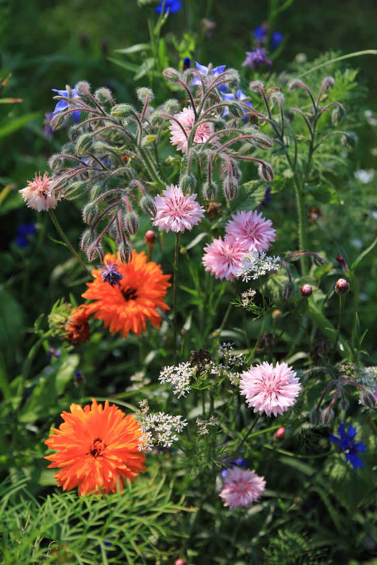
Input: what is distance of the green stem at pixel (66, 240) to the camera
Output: approximately 50.2 cm
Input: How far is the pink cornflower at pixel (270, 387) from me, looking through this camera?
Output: approximately 44.2 cm
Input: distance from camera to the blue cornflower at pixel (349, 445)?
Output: approximately 48.9 cm
